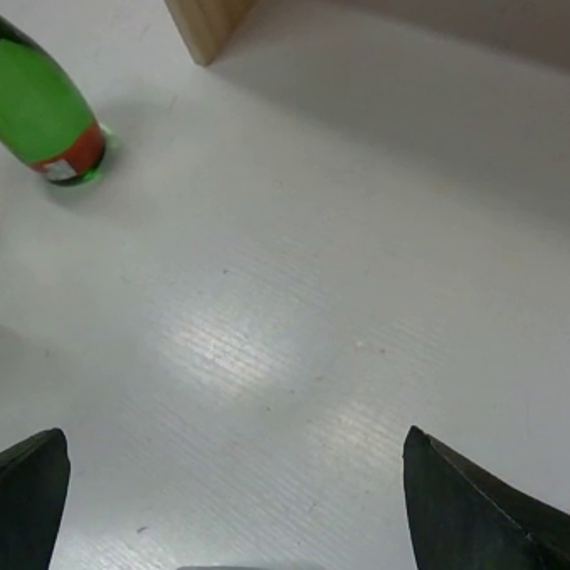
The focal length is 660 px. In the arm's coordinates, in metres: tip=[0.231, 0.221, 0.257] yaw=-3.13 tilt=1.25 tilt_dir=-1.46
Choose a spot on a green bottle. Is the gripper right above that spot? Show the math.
Green bottle: pixel (19, 89)
Where the gripper would land: (378, 549)
Error right in the image ≈ -0.203 m
Error up in the image ≈ 0.289 m
Image right, in the arm's axes = (cos(yaw), sin(yaw)) = (cos(-3.13), sin(-3.13)) = (-1.000, -0.012)
Image up, in the arm's axes = (-sin(yaw), cos(yaw)) = (0.012, -1.000)
Move = error right * image right + error up * image up = -0.203 * (-1.000, -0.012) + 0.289 * (0.012, -1.000) = (0.206, -0.287) m
Goal = tip + move = (0.231, 0.221) + (0.206, -0.287) = (0.437, -0.066) m
Distance to move = sqrt(0.206^2 + (-0.287)^2) = 0.353 m
Lined up (within 0.02 m)? 0.353 >= 0.02, so no
